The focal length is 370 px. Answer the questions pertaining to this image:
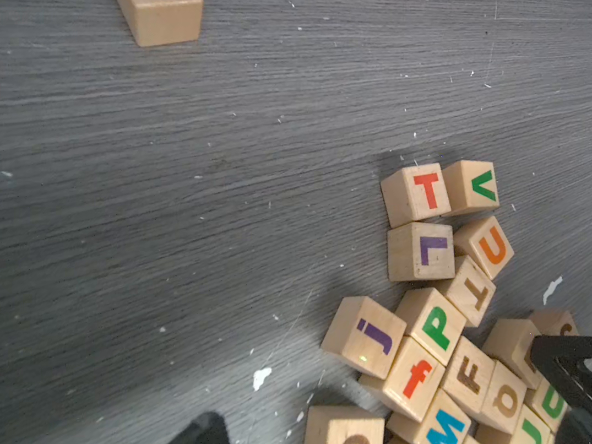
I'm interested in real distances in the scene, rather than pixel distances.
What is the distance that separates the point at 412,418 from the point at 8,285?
0.184 m

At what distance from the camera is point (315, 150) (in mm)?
226

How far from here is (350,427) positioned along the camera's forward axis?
170 mm

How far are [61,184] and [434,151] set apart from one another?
21.2cm

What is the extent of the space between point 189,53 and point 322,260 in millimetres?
125

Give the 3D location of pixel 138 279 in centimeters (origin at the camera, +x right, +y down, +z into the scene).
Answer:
(-6.7, 2.4, 18.6)

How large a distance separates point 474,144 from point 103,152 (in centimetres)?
24.0

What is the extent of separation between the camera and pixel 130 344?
0.180m

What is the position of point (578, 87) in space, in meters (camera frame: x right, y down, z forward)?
(0.298, -0.135, 0.338)

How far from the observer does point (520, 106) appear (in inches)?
11.75

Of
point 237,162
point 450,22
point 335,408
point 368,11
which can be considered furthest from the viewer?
point 450,22

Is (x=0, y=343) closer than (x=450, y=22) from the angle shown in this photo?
Yes

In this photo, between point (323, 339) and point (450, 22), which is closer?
point (323, 339)

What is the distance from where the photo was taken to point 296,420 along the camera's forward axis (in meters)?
0.193

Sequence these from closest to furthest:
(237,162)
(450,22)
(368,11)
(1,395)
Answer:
(1,395)
(237,162)
(368,11)
(450,22)

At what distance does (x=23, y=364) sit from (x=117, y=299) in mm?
36

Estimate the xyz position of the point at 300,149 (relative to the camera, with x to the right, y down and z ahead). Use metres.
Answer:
(0.005, -0.040, 0.223)

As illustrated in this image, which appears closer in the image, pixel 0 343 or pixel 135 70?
pixel 0 343

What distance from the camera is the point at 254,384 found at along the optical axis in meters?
0.191

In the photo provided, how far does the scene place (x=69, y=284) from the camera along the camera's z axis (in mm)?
179

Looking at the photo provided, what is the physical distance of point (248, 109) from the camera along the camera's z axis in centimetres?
21.8

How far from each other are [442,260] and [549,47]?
28.5 centimetres

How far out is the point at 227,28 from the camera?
0.733ft
